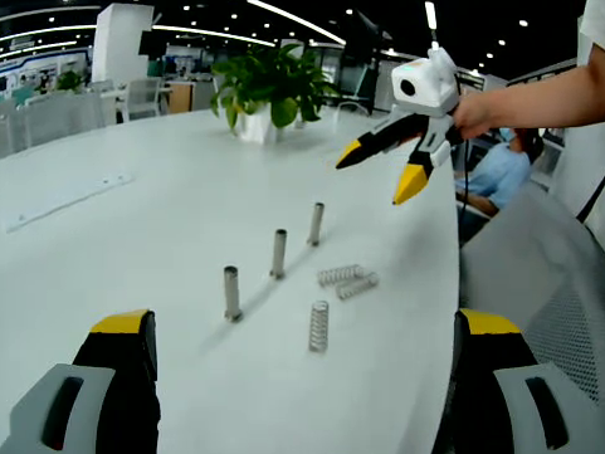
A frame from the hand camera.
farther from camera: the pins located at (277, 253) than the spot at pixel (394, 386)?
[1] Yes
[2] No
[1] Yes

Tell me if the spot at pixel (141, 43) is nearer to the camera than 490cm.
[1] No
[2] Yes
[2] Yes

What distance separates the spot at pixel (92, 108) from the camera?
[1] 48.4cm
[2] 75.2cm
[2] 75.2cm

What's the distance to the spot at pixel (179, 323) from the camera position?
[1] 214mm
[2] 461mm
[1] 214mm

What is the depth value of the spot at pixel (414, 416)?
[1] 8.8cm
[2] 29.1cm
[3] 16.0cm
[3] 16.0cm

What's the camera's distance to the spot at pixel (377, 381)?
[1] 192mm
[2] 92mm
[1] 192mm

